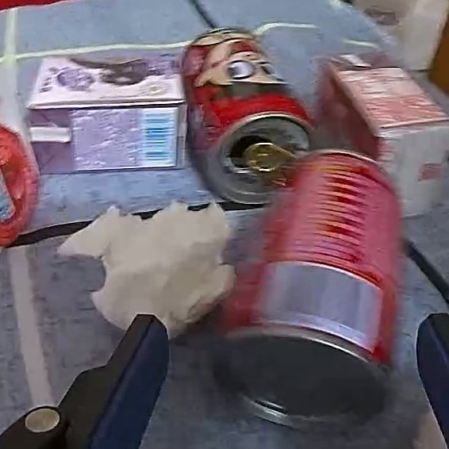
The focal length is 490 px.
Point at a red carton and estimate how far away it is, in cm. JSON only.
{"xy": [374, 109], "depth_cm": 19.7}
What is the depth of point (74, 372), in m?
0.136
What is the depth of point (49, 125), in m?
0.190
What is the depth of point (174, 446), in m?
0.126
